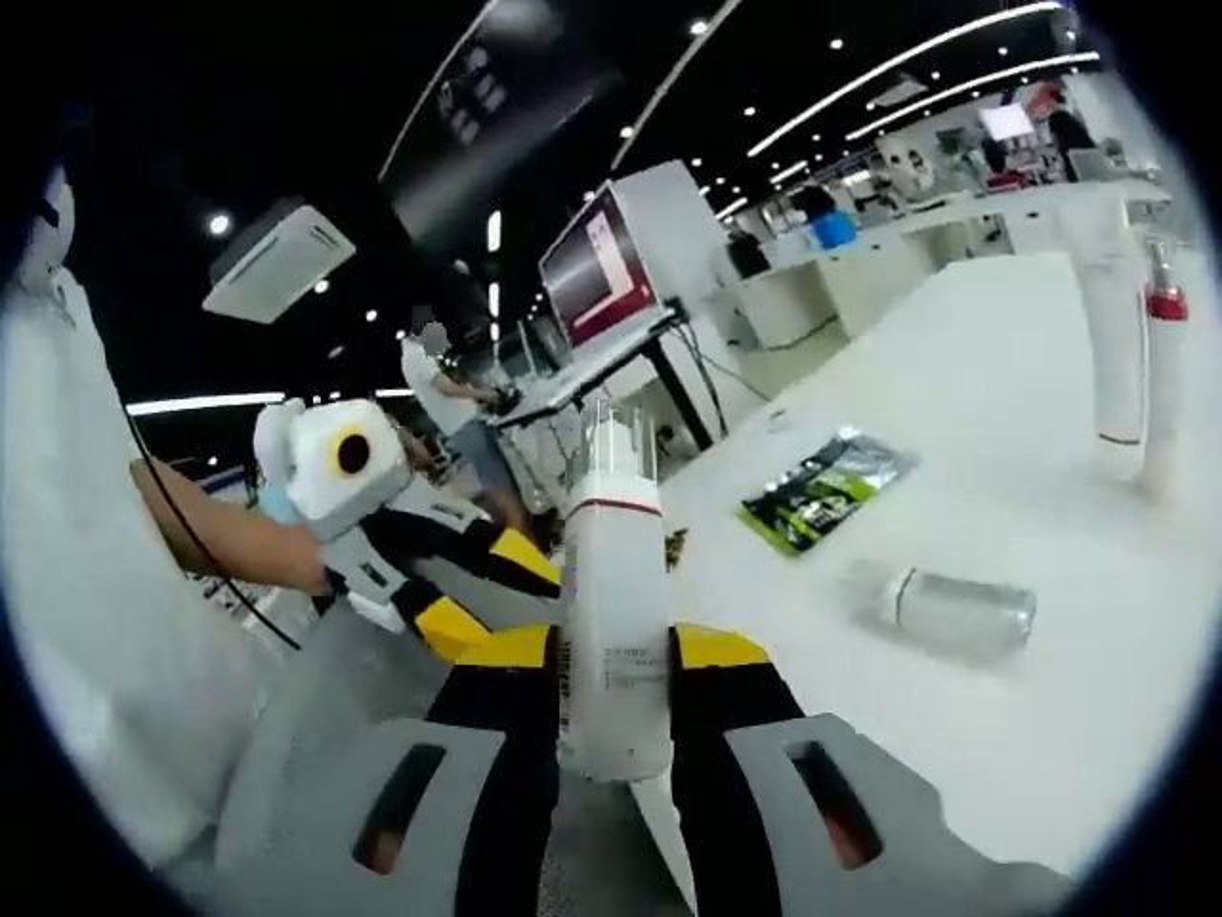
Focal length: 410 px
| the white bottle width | 3cm |
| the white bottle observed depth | 11cm |
